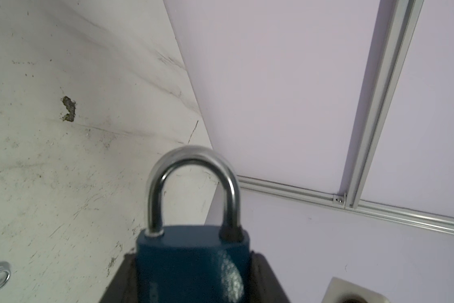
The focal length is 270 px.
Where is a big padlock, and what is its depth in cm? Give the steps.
Location: (192, 259)
Edge pixels: (136, 251), (249, 251)
Size in the image = 249 - 136 = 113 px
Physical size ≈ 3.6 cm
Depth = focal length × physical size / size in the image = 270 × 3.6 / 113 = 8.6 cm
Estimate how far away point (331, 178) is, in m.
0.756
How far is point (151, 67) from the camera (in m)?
0.497
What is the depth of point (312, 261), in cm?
73.5
